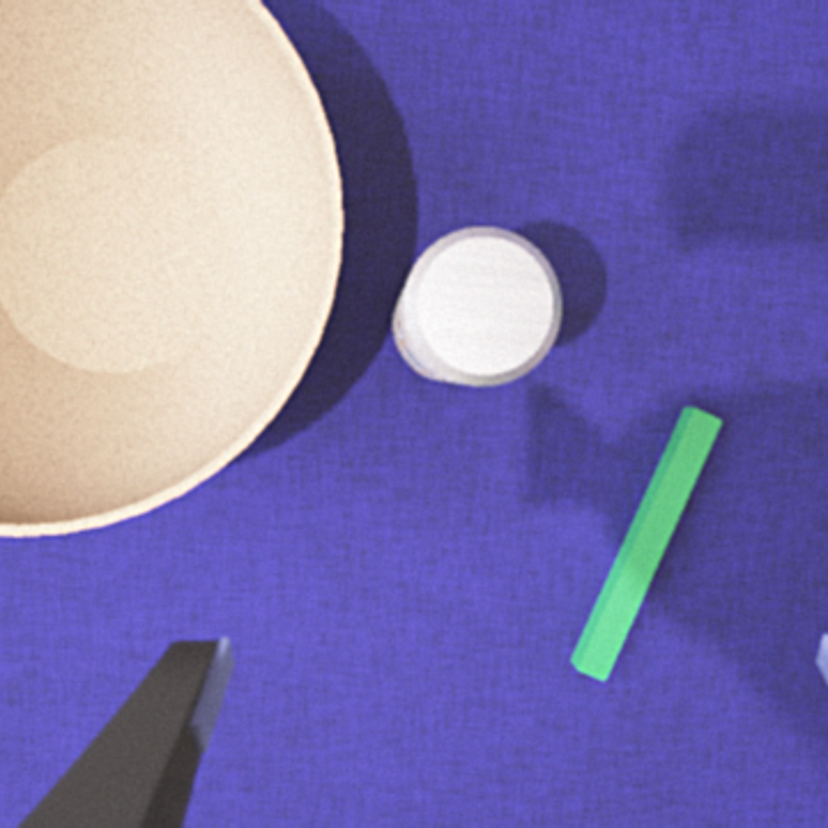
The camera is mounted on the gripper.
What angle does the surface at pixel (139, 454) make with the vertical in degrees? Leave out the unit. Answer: 30
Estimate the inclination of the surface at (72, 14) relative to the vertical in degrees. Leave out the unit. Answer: 31
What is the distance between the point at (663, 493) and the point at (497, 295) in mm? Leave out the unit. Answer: 181
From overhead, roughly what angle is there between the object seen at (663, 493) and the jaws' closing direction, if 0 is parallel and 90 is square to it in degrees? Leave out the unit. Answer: 65
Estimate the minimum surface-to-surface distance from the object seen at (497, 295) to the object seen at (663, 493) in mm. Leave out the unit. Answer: 102
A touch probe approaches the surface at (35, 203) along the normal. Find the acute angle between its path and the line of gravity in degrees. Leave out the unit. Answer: 0
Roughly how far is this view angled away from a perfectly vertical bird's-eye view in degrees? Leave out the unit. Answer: 5
